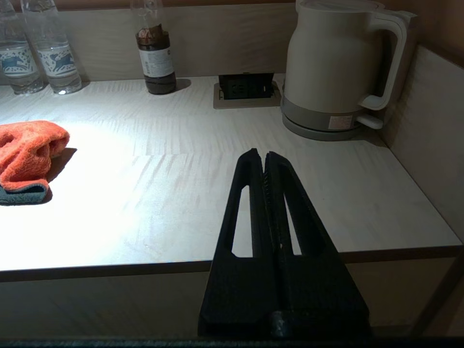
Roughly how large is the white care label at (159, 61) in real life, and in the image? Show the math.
Real size ≈ 5.9 cm
Opposite edges: (142, 64), (171, 60)
Apparent size = √((171 − 142)² + (64 − 60)²) = 29 px
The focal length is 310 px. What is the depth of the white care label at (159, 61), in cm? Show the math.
Depth = focal length × real size ÷ apparent size = 310 × 5.9 ÷ 29 = 63.1 cm
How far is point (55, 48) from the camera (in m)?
0.624
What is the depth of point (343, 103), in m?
0.460
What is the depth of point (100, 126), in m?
0.555
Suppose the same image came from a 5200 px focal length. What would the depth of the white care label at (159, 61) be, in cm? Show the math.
Depth = focal length × real size ÷ apparent size = 5200 × 5.9 ÷ 29 = 1057.9 cm
